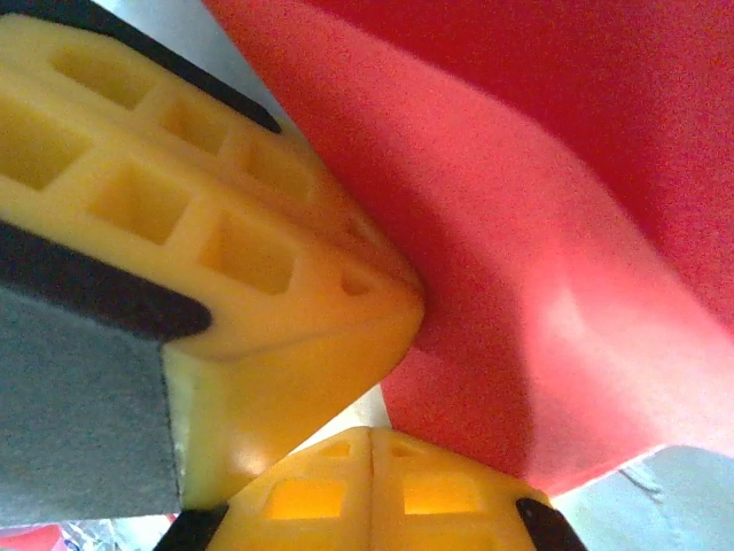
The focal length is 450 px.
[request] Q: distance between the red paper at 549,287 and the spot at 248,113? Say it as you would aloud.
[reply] Fifty-one millimetres
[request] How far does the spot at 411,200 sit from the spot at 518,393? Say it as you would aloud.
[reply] Thirty-one millimetres
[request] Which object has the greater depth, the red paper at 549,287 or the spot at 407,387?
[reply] The spot at 407,387
